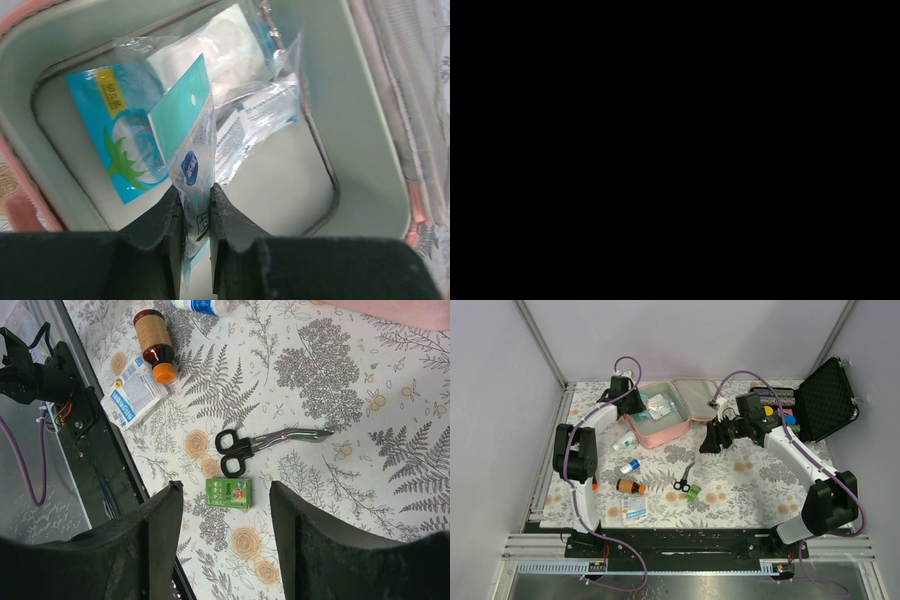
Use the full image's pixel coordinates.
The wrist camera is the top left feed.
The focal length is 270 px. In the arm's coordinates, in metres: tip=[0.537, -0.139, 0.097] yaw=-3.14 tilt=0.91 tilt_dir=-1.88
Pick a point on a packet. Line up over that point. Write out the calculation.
Packet: pixel (193, 165)
Spot straight below the gripper: (163, 173)
Offset right in the image ≈ -0.014 m (as if seen from straight overhead; perspective puts the point's pixel right of the landing spot)
Offset up in the image ≈ 0.014 m
Image right, in the arm's axes = (cos(yaw), sin(yaw)) = (cos(-3.14), sin(-3.14)) = (-1.000, -0.002)
Image up, in the arm's axes = (-sin(yaw), cos(yaw)) = (0.002, -1.000)
Move = offset right × image right + offset up × image up = -0.014 × (-1.000, -0.002) + 0.014 × (0.002, -1.000) = (0.014, -0.014) m
New position = tip + move = (0.537, -0.139) + (0.014, -0.014) = (0.551, -0.153) m
Distance to move = √(0.014² + (-0.014)²) = 0.01980 m
Lined up to begin with (within 0.02 m)? 0.01980 < 0.02, so yes
